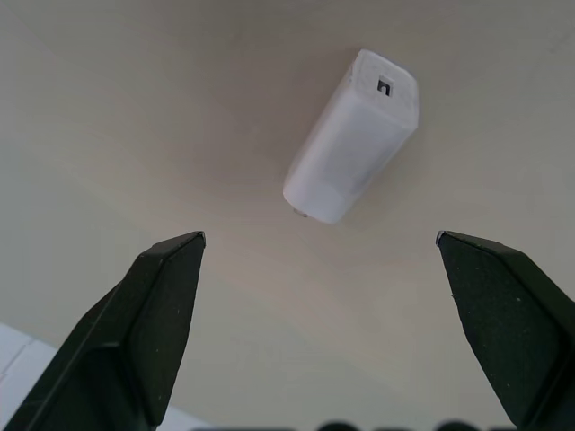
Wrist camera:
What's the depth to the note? Not visible.
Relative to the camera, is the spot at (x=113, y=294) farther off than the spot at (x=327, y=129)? Nope.
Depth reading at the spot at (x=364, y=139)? 11.5 centimetres.
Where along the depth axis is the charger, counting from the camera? 11.5 centimetres.
